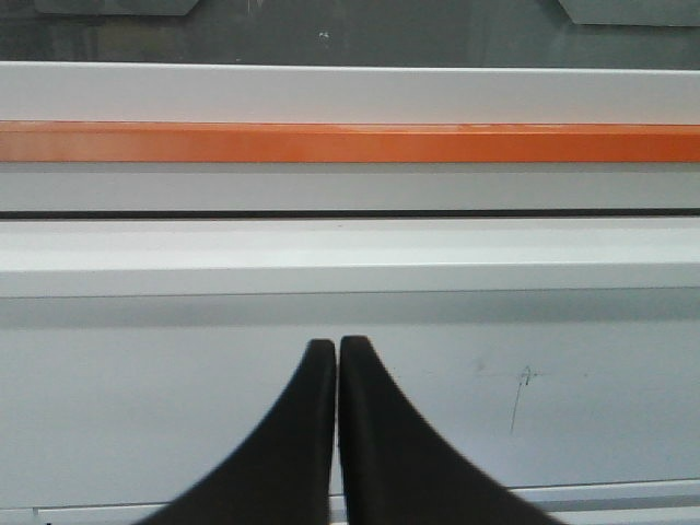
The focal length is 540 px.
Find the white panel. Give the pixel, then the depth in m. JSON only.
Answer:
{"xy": [165, 382], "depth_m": 0.370}

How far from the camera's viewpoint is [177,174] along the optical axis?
0.362m

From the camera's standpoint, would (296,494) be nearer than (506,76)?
Yes

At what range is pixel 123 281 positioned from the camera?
330mm

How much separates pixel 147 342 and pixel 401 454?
0.318 m

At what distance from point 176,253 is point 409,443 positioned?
0.287 m

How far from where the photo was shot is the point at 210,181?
366mm

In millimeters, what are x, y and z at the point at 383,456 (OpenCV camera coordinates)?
(6, 29, 72)

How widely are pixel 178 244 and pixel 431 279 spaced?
0.164 metres

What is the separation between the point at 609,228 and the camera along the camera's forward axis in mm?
380

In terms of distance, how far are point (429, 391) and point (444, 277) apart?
97 mm

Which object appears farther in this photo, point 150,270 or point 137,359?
point 137,359

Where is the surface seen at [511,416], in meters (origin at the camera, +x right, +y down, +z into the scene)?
(0.131, 0.134, 0.405)

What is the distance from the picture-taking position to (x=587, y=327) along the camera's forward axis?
15.00 inches

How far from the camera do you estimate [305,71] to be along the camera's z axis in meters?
0.344

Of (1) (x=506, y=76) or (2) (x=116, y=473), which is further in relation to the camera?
(2) (x=116, y=473)

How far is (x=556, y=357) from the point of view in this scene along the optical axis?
38.8 cm

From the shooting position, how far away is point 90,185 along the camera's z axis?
36.3 centimetres
